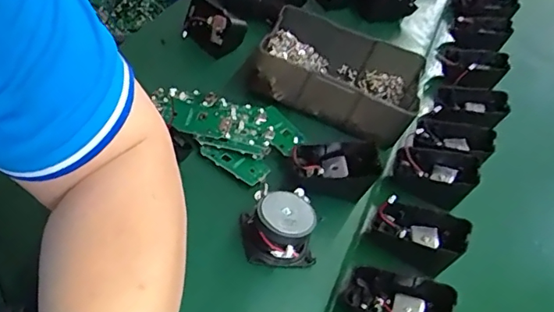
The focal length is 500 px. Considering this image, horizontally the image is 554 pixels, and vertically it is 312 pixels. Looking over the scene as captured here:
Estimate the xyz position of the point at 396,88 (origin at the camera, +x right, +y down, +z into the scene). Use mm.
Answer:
(120, -67, 581)

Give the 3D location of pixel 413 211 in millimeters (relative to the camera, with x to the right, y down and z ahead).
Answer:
(109, 49, 445)

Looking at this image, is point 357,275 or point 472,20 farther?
point 472,20

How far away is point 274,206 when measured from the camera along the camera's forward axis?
38.0 centimetres

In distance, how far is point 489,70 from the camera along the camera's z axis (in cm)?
65.9

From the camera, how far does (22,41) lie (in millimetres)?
199

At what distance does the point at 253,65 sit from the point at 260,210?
183mm

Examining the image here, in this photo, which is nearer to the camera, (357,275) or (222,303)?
(222,303)

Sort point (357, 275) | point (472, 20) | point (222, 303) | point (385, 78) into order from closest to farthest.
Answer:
point (222, 303) < point (357, 275) < point (385, 78) < point (472, 20)

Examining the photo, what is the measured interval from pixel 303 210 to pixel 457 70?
1.236ft

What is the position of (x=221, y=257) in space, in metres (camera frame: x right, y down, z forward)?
(-0.042, 0.077, 0.370)

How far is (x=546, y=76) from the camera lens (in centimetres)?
158.1

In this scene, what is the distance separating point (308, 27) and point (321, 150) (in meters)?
0.188

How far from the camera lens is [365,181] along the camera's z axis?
0.446 meters

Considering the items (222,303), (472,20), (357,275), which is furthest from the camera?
(472,20)

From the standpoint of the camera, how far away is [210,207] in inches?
15.85

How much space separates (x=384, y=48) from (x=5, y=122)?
43.8 centimetres

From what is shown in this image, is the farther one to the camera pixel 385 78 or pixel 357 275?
pixel 385 78

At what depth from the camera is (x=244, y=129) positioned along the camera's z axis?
464mm

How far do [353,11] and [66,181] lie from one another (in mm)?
558

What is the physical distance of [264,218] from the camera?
1.202ft

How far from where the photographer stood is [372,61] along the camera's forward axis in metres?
0.584

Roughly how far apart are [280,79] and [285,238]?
19.7 cm
